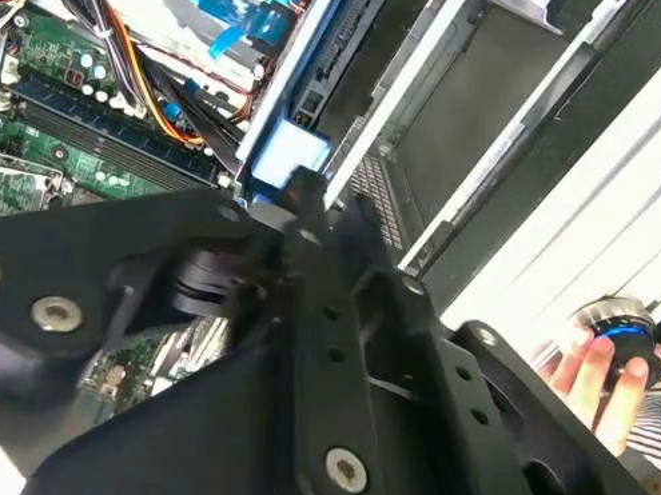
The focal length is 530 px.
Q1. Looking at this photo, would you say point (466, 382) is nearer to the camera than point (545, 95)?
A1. Yes

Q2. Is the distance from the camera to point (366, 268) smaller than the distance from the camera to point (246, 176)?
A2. Yes

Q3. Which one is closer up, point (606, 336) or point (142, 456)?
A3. Point (142, 456)

